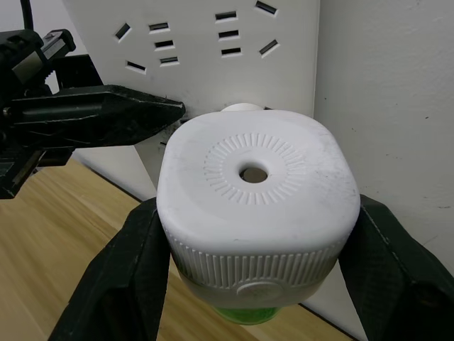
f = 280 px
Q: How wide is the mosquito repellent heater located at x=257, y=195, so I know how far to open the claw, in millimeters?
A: 54 millimeters
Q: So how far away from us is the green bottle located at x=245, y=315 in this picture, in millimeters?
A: 92 millimeters
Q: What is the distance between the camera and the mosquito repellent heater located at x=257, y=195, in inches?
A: 2.9 inches
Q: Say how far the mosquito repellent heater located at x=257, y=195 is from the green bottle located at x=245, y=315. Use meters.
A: 0.046 meters
